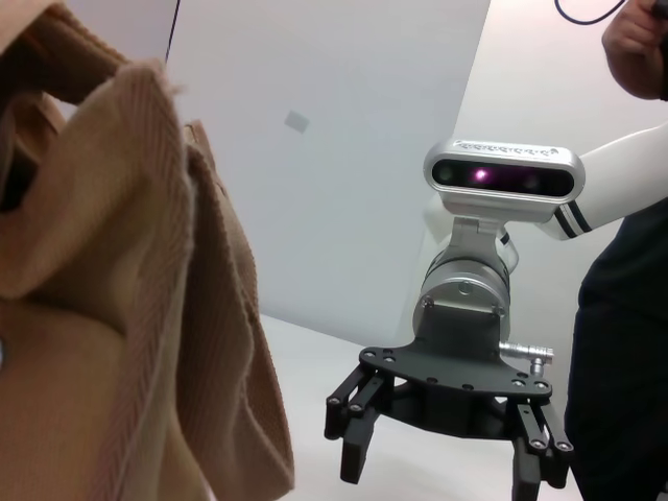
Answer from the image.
1. how far away is the spot at (x=286, y=30) from the camera in this shot
Answer in cm.
Its depth is about 95.6 cm.
2. Estimate how far from the lens the spot at (x=252, y=182) is. Answer in cm.
99.4 cm, roughly.
3. What distance is there between the spot at (x=337, y=160) and the spot at (x=307, y=110), in cm?
Estimated: 8.9 cm.
4. Straight-line distance, the spot at (x=252, y=182) to the spot at (x=276, y=187), in cm?
Close to 3.9 cm.
